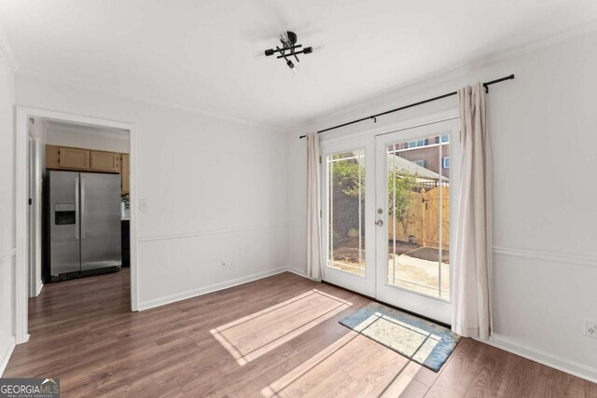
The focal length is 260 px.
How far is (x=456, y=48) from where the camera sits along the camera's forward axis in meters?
2.17

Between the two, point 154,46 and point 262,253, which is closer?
point 154,46

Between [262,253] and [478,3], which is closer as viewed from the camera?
[478,3]

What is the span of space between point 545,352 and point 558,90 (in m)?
2.05

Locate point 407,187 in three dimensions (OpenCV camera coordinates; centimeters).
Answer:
(125, -13, 302)

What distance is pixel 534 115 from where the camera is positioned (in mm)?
2129

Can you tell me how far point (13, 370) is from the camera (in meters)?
1.99

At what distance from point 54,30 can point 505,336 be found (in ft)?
14.1

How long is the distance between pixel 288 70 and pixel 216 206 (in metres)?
2.15

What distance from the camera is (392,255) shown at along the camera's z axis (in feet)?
10.4

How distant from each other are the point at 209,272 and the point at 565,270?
3.75 metres

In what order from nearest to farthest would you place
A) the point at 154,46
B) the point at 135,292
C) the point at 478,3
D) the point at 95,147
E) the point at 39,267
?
the point at 478,3 → the point at 154,46 → the point at 135,292 → the point at 39,267 → the point at 95,147

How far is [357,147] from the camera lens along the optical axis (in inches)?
138

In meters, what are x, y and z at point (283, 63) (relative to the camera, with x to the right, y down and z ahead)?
(-0.14, -1.25, 2.42)

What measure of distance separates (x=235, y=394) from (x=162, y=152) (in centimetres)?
276

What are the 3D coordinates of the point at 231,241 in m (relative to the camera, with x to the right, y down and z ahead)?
(-1.01, 0.65, 3.96)

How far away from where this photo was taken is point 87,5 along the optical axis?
165cm

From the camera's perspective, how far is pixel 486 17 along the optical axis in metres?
1.80

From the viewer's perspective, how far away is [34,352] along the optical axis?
7.27ft

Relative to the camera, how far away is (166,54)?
88.0 inches

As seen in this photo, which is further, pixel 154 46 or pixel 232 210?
pixel 232 210

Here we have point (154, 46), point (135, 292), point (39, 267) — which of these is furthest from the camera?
point (39, 267)

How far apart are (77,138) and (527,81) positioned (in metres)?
6.43
